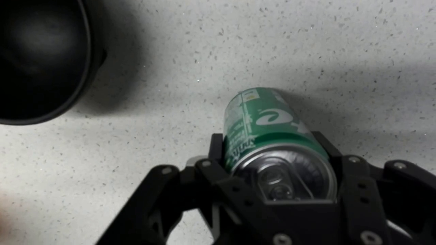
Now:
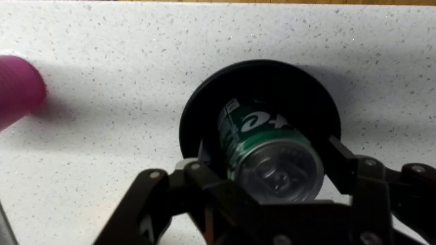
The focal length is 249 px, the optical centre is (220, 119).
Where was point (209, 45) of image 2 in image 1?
out of view
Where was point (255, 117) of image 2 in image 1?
moved
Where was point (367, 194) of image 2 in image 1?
on the gripper
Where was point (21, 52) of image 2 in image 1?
out of view
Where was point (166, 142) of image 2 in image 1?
out of view
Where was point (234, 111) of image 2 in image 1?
moved
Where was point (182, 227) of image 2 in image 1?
[18, 188]
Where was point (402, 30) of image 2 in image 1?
out of view
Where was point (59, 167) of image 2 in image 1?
out of view
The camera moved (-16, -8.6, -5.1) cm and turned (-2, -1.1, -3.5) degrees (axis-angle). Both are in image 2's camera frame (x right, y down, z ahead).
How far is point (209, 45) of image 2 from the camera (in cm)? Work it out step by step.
Same point in image 1: out of view, so can't triangulate
Depth ≈ 22.3 cm
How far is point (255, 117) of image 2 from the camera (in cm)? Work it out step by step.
Same point in image 1: it moved, so can't triangulate
Depth ≈ 15.4 cm
